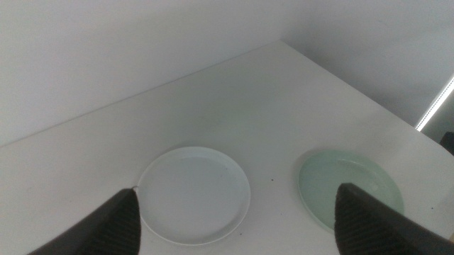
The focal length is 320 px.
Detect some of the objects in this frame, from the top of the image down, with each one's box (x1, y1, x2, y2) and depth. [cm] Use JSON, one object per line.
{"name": "white plate", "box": [138, 147, 250, 245], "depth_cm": 55.4}
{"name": "light green plate", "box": [299, 150, 404, 232], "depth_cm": 60.0}

